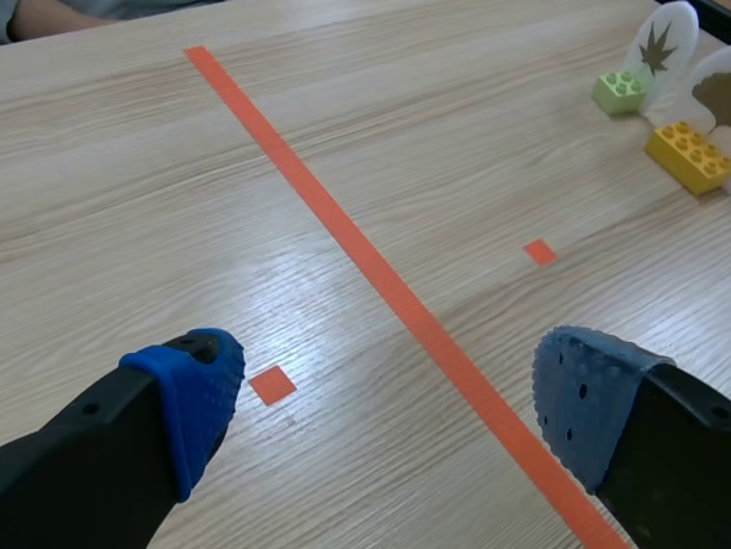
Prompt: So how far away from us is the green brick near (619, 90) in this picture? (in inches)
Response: Maybe 17.9 in.

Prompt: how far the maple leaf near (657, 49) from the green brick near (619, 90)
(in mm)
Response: roughly 38 mm

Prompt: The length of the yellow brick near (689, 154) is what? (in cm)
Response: Estimated 6.7 cm.

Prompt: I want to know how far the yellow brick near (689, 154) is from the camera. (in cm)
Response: Depth: 42.4 cm.

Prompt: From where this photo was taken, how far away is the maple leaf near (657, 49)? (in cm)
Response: Close to 43.8 cm.

